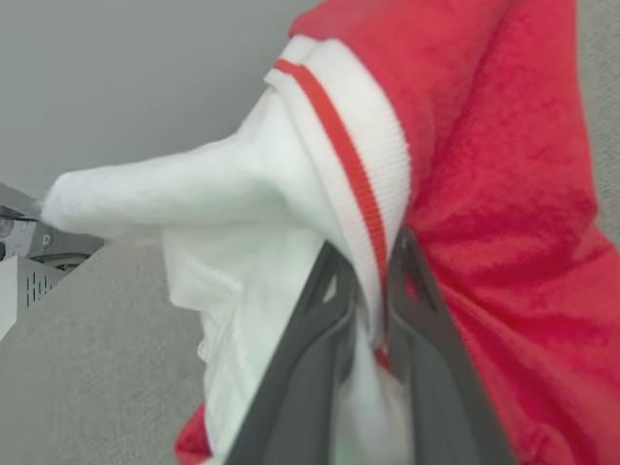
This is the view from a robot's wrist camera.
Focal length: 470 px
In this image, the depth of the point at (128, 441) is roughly 11.8 inches.
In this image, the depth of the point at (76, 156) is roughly 22.0 inches.
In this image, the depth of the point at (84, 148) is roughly 21.7 inches.
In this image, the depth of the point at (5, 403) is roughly 14.3 inches.
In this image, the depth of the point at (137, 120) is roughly 21.6 inches.
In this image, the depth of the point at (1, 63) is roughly 17.1 inches.
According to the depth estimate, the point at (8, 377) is 14.7 inches from the camera.
